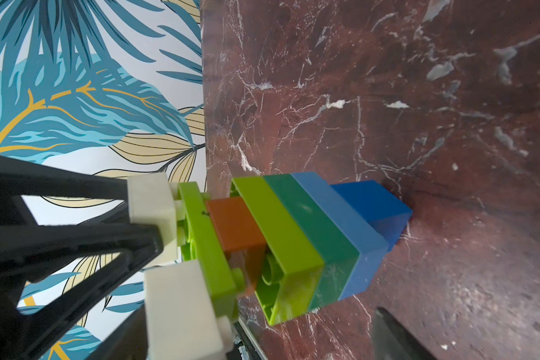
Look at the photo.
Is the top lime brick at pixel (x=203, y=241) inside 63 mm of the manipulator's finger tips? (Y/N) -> Y
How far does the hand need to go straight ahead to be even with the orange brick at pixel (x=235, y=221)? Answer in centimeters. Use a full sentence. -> Projected onto the approach axis, the distance from the fingertips to the orange brick at pixel (x=235, y=221) comes to 3.1 cm.
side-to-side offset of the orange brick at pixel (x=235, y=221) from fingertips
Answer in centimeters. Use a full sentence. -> Measured left/right from the fingertips, the orange brick at pixel (x=235, y=221) sits 1.1 cm to the left.
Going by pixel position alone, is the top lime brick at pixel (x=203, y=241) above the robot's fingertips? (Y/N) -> Y.
